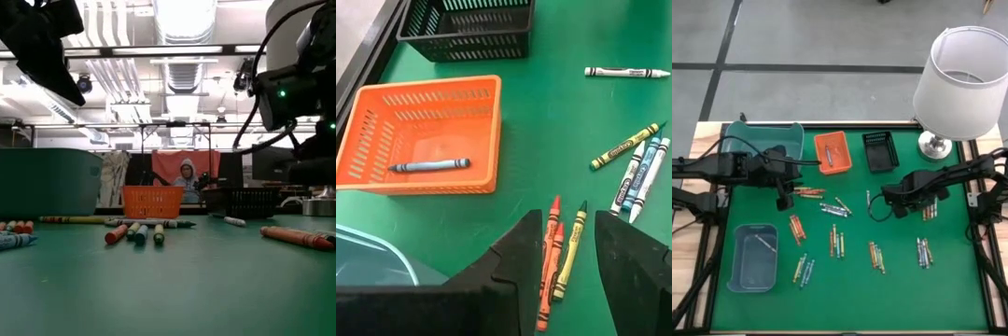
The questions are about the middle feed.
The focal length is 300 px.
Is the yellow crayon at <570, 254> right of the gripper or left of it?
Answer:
right
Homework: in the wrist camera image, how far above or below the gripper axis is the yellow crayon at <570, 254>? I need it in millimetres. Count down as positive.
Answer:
106
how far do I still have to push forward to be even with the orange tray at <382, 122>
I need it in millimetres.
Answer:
232
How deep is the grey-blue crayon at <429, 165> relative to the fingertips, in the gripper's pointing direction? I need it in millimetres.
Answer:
205
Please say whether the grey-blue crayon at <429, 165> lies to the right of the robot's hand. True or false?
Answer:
False.
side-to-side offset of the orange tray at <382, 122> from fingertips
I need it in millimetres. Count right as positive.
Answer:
-187
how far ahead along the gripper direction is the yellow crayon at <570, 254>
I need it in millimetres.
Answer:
131
